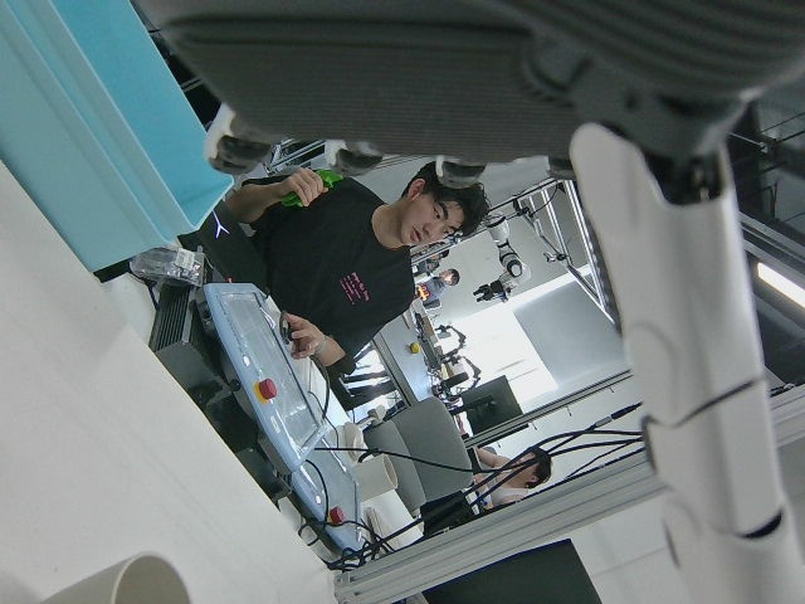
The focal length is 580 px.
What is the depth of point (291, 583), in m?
0.715
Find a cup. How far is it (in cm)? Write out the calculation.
Pixel: (375, 475)
Edge pixels: (369, 458), (381, 494)
Span in pixels = √((381 - 369)² + (494 - 458)²) = 38 px
True span ≈ 8.4 cm
Distance = focal length × true span / span in pixels = 580 × 8.4 / 38 = 128.2 cm
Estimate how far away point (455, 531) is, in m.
0.818
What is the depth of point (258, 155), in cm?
16.8
